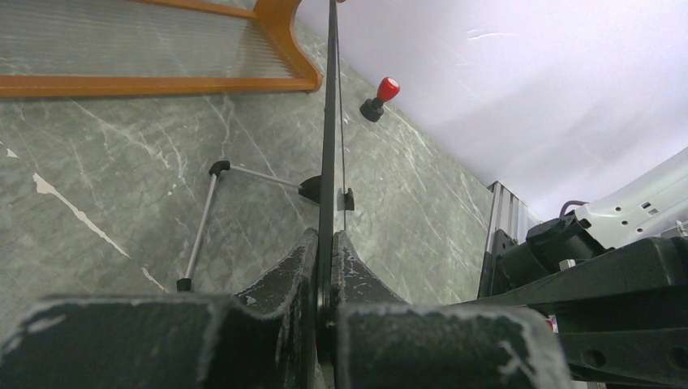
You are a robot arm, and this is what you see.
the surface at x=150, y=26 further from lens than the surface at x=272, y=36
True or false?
False

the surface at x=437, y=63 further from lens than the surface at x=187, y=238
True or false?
True

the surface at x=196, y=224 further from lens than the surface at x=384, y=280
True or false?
False

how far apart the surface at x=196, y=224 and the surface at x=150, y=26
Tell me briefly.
Approximately 12.1 in.

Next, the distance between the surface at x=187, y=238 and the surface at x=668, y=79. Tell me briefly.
approx 30.4 in

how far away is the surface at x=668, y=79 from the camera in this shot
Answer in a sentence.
The camera is 22.9 in from the surface at x=668, y=79.

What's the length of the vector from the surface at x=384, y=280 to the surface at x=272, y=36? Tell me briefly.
About 17.6 in, straight-line.

